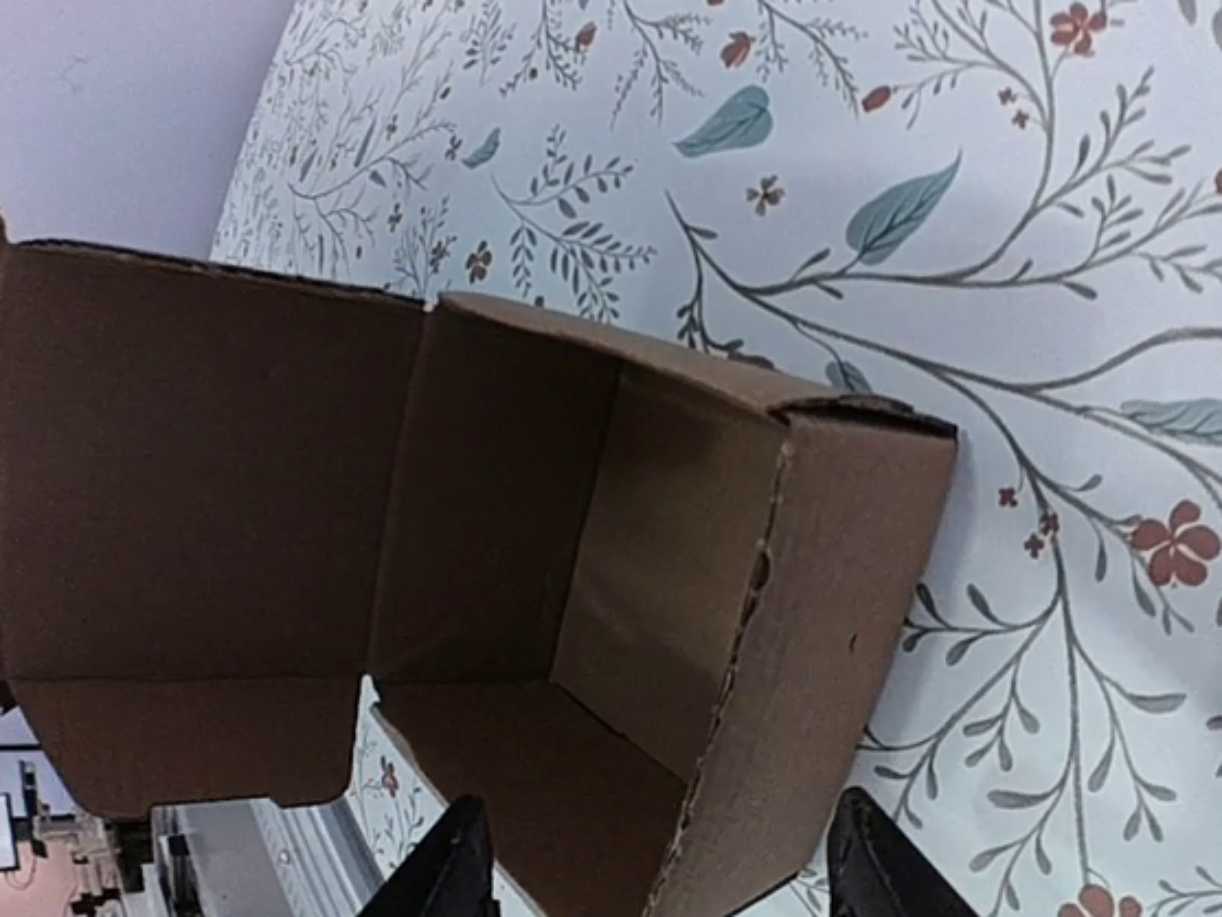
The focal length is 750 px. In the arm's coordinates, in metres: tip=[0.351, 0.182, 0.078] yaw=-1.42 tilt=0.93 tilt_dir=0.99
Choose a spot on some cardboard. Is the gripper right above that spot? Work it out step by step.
Cardboard: at (615, 562)
Where the gripper would land: (751, 791)
Error right in the image ≈ -0.083 m
Error up in the image ≈ 0.035 m
Image right, in the arm's axes = (cos(yaw), sin(yaw)) = (cos(-1.42), sin(-1.42)) = (0.150, -0.989)
Image up, in the arm's axes = (-sin(yaw), cos(yaw)) = (0.989, 0.150)
Move = error right · image right + error up · image up = -0.083 · (0.150, -0.989) + 0.035 · (0.989, 0.150) = (0.022, 0.087) m
Target = tip + move = (0.351, 0.182) + (0.022, 0.087) = (0.373, 0.269) m
Length of the move = √(0.022² + 0.087²) = 0.090 m
Lined up (within 0.02 m)? 0.090 ≥ 0.02, so no
